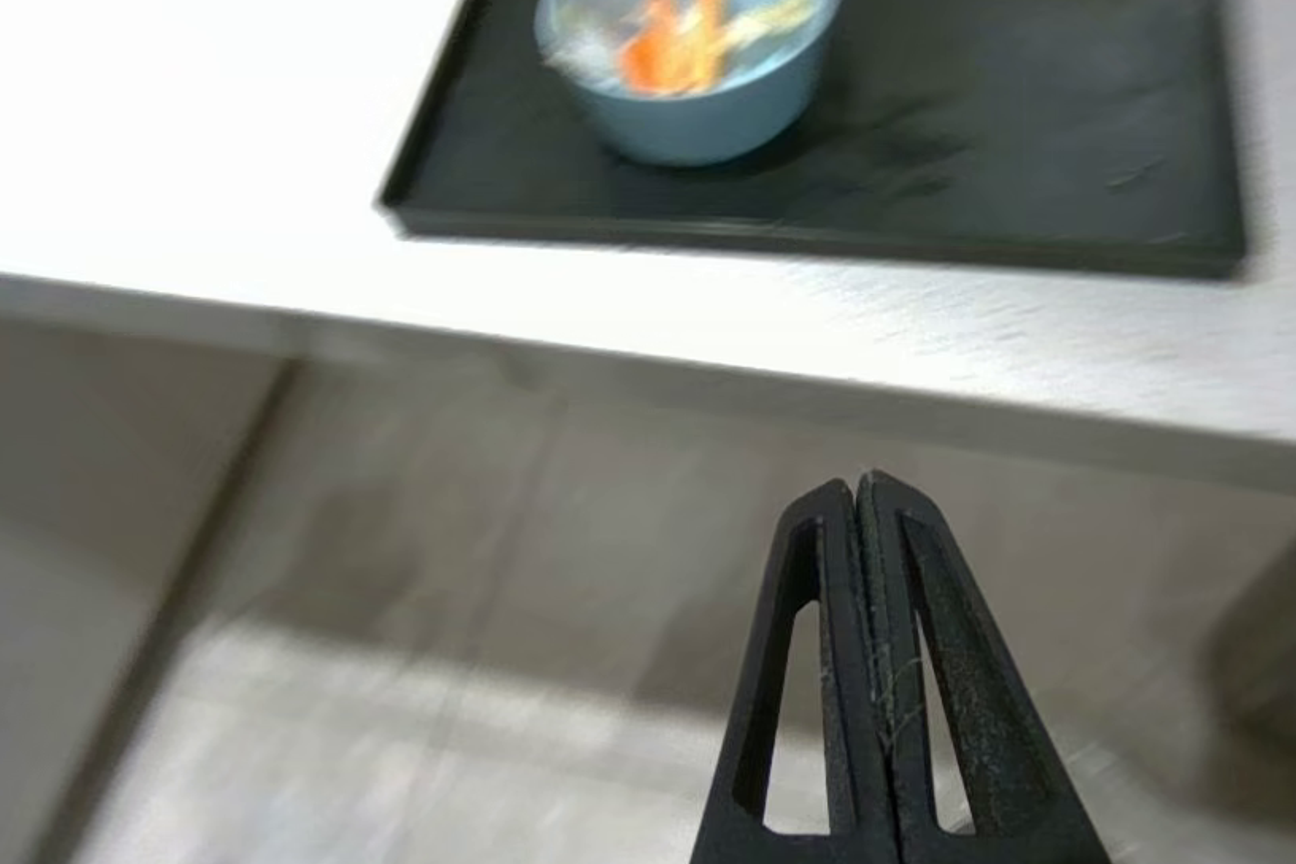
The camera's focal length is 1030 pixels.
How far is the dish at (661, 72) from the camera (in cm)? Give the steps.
Actual span ≈ 11.2 cm
Edges: (553, 72), (820, 72)
Span in pixels = 820 - 553 = 267 px
Depth = focal length · actual span / span in pixels = 1030 · 11.2 / 267 = 43.2 cm
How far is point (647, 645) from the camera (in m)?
1.27
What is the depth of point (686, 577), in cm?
131.4
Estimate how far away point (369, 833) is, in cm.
119.0
